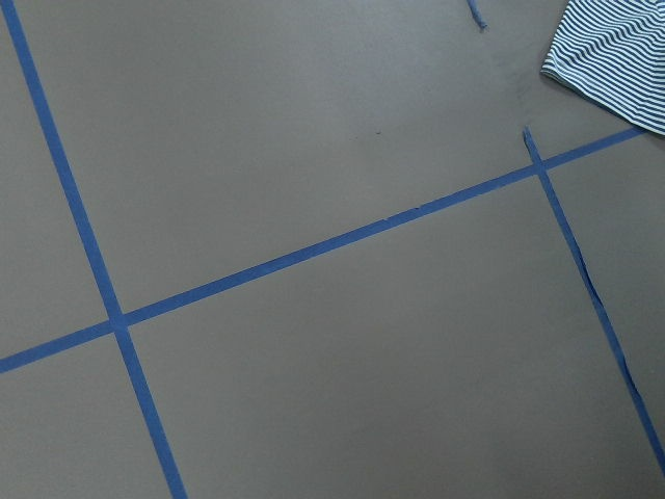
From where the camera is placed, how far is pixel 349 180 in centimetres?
42.8

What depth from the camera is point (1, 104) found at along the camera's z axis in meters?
0.378

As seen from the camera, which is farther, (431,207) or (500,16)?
(500,16)

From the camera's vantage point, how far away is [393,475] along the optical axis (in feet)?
1.309

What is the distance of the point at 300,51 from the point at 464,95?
0.529 feet

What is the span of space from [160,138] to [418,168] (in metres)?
0.226

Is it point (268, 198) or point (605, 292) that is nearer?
point (268, 198)

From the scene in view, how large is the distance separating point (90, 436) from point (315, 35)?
38.1cm

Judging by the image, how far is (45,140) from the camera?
0.381 meters

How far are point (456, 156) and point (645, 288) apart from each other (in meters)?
0.231

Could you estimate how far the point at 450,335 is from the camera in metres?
0.427

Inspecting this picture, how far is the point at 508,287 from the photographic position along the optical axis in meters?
0.445

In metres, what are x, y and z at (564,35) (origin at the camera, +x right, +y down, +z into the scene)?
(0.239, -0.224, 0.498)

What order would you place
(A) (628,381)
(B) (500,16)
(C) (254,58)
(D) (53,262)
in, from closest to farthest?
(D) (53,262), (C) (254,58), (A) (628,381), (B) (500,16)

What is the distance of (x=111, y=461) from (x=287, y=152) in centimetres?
27.9

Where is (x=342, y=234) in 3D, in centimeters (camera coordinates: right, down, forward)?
(0.8, -1.6, 42.0)

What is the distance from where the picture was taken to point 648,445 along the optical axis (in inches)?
17.78

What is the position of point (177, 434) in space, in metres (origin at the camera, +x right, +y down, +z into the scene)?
(-0.119, 0.139, 0.370)

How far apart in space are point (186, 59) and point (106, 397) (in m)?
0.282

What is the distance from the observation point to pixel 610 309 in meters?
0.464

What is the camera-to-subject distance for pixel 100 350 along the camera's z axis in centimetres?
36.7

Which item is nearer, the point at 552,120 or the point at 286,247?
the point at 286,247

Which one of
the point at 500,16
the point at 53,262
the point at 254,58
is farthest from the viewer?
the point at 500,16
